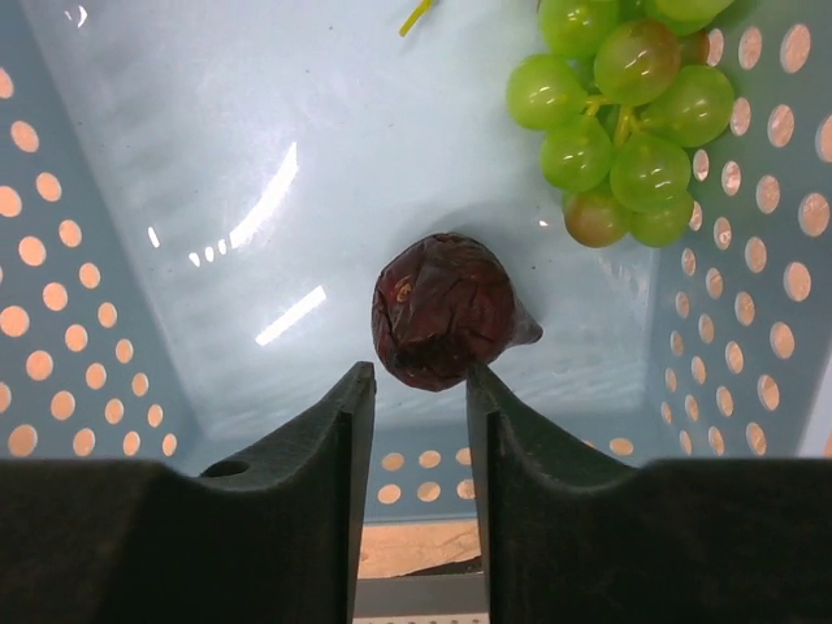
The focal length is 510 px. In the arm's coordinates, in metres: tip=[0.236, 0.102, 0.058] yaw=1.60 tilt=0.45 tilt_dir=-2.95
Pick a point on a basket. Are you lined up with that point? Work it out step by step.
Basket: at (212, 194)
Where the gripper would land: (421, 366)
Offset right in the image ≈ -0.075 m
Offset up in the image ≈ 0.042 m
Image right, in the arm's axes = (cos(yaw), sin(yaw)) = (cos(1.60), sin(1.60)) = (-0.029, 1.000)
Image up, in the arm's axes = (-sin(yaw), cos(yaw)) = (-1.000, -0.029)
Move = offset right × image right + offset up × image up = -0.075 × (-0.029, 1.000) + 0.042 × (-1.000, -0.029) = (-0.040, -0.076) m
Goal = tip + move = (0.236, 0.102) + (-0.040, -0.076) = (0.196, 0.026) m
Distance to move = √((-0.040)² + (-0.076)²) = 0.086 m
Lined up (within 0.02 m)? 0.086 ≥ 0.02, so no
